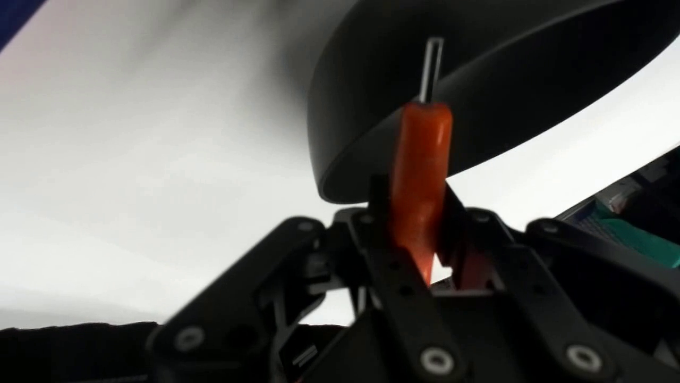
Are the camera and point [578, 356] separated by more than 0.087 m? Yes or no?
No

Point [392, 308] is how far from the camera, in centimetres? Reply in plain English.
Point [392, 308] appears at a camera distance of 7.9 cm.

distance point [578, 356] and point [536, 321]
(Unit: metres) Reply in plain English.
Point [578, 356] and point [536, 321] sit about 0.009 m from each other.

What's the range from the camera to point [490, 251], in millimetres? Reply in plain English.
Measured from the camera, point [490, 251] is 103 mm away.

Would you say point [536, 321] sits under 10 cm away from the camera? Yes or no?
Yes

